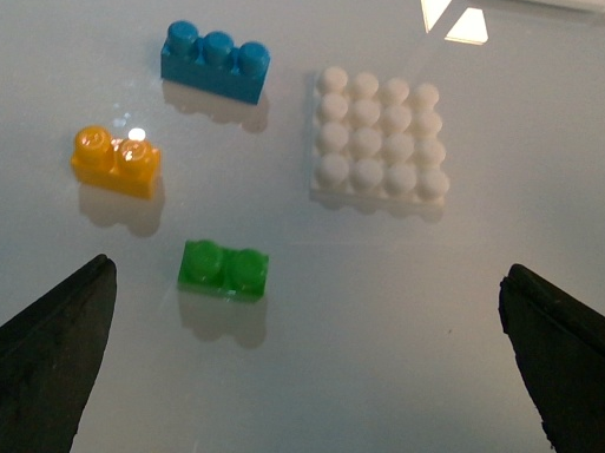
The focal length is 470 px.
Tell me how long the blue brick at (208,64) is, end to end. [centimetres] 9.1 cm
